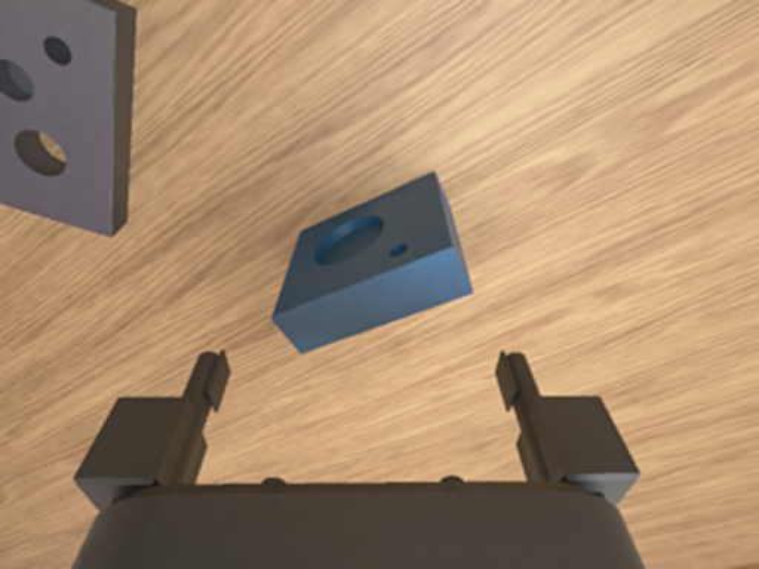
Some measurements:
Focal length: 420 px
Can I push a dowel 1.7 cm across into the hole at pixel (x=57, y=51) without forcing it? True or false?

False.

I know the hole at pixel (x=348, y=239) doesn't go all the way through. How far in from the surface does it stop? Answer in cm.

0.5

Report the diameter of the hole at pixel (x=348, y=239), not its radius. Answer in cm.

3.4

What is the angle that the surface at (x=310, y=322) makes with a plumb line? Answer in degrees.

90

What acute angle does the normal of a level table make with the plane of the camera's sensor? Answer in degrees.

54

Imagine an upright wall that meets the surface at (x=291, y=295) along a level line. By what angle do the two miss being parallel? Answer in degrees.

0

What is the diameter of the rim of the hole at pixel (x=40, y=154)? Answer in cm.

2.0

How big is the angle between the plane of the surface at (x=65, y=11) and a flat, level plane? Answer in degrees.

0

